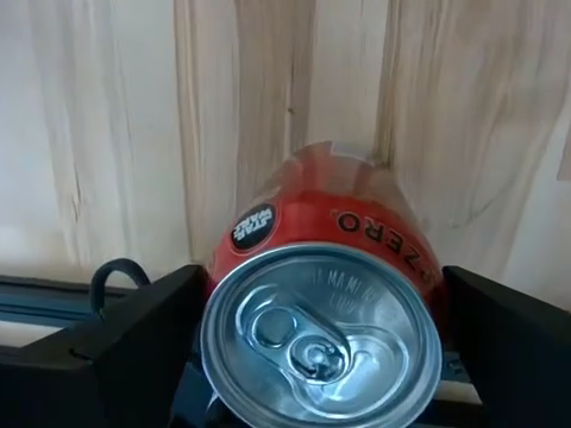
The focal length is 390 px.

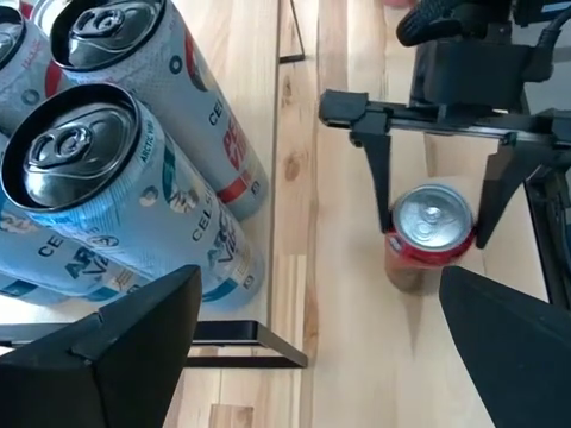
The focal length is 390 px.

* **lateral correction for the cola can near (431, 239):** right
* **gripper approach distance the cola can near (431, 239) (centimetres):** 14
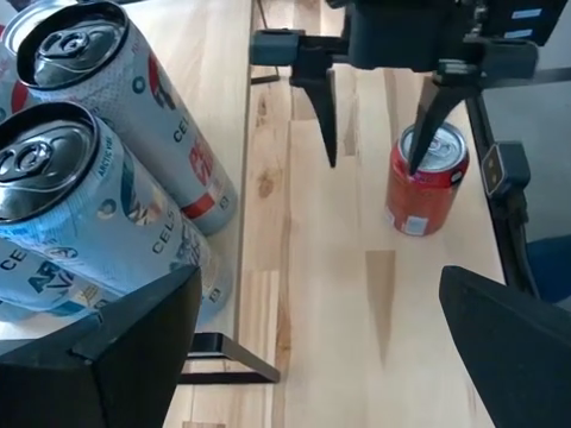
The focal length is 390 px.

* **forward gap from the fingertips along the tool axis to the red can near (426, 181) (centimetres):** 22
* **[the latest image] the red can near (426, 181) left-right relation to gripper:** right
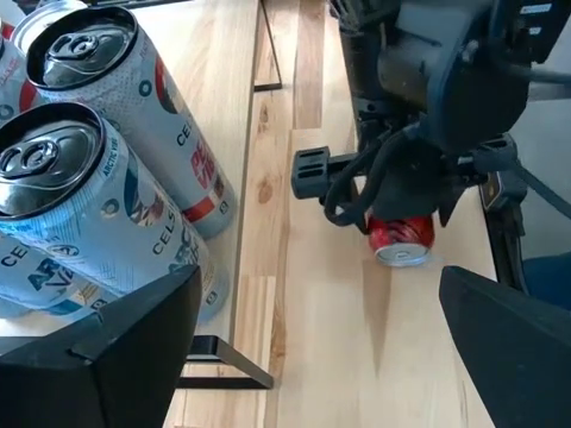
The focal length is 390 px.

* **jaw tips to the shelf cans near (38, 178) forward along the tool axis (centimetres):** 4
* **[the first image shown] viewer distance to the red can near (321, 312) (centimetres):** 8
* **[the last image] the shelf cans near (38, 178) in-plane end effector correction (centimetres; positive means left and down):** (10, -2)
